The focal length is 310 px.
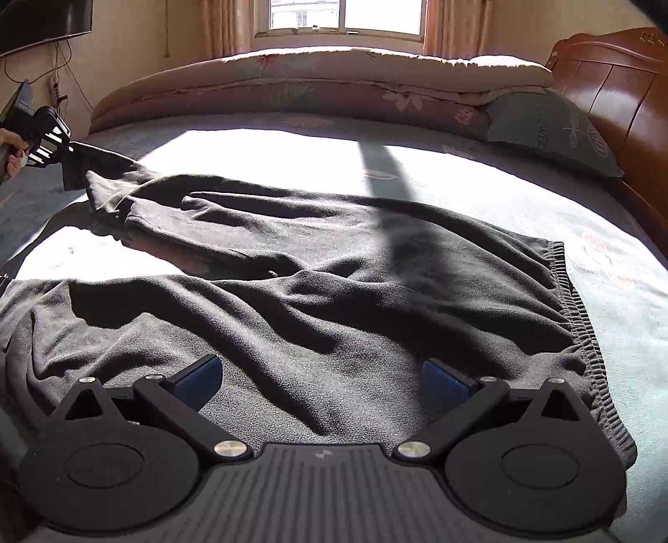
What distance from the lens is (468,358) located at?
209mm

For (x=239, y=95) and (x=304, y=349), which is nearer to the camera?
(x=304, y=349)

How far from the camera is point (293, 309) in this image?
0.771ft

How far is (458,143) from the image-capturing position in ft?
2.222

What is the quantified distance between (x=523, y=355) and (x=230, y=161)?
0.527 m

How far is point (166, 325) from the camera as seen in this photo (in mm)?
224

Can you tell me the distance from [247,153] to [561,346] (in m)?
0.570

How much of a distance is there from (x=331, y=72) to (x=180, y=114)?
56.1 cm

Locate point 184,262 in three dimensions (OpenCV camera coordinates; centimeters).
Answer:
(-14.1, -2.6, 28.9)

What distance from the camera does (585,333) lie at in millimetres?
207

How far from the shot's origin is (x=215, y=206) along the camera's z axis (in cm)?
36.3

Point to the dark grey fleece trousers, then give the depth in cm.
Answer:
[317,300], 23.9 cm

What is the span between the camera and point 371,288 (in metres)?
0.240

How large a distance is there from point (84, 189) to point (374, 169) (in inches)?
22.00

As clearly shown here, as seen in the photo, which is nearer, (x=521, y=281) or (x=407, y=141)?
(x=521, y=281)

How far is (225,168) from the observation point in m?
0.484

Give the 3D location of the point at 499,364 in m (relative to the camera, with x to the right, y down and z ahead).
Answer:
(0.131, 0.057, 0.203)

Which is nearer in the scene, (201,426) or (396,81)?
(201,426)
